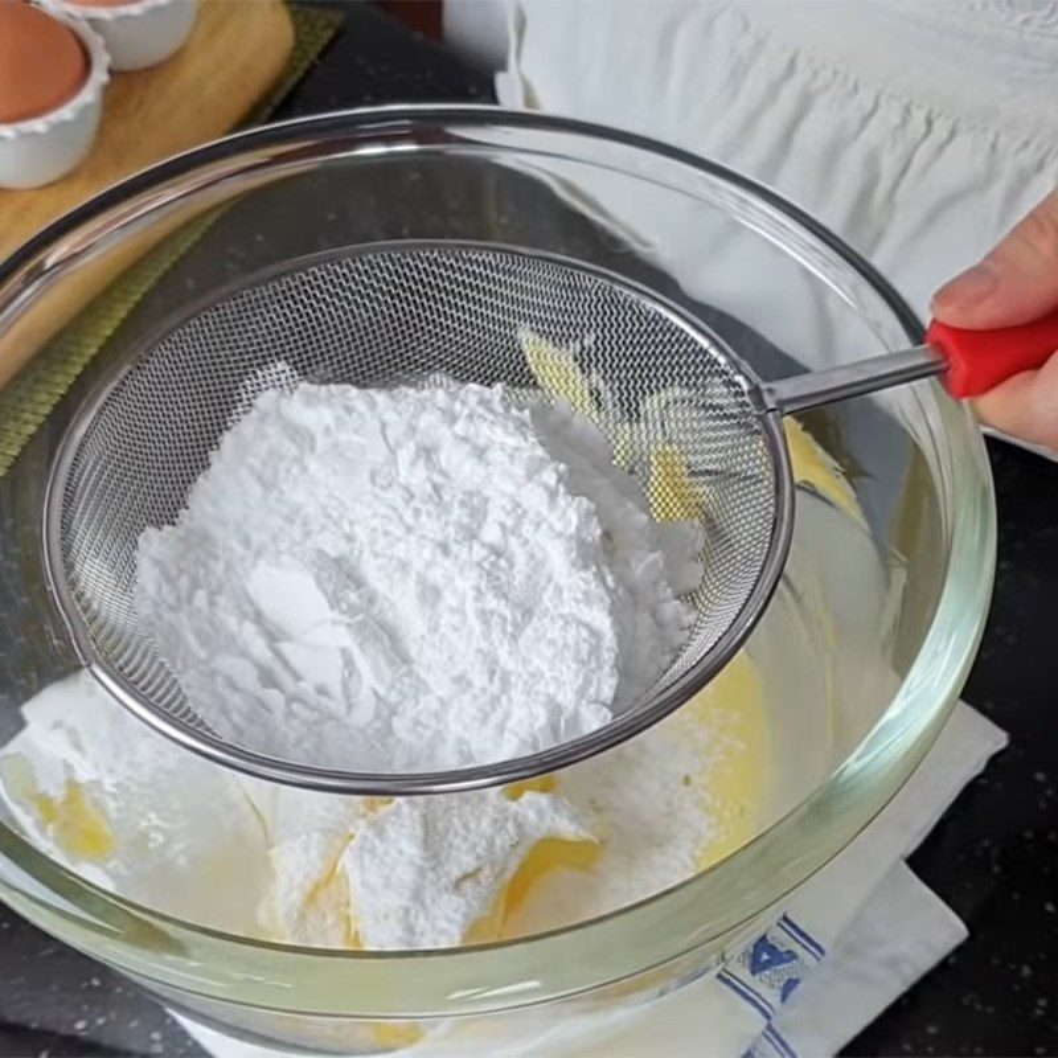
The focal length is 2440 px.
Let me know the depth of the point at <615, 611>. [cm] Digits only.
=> 59.5
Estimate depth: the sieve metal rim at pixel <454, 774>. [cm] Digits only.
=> 56.3
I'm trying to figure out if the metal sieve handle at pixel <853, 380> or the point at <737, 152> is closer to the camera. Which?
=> metal sieve handle at pixel <853, 380>
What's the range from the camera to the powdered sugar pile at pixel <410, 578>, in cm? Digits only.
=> 59.7
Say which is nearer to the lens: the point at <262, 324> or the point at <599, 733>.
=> point at <599, 733>
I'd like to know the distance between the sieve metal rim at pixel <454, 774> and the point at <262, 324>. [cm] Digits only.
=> 17.2
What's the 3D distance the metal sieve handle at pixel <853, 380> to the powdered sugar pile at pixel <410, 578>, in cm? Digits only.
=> 11.8
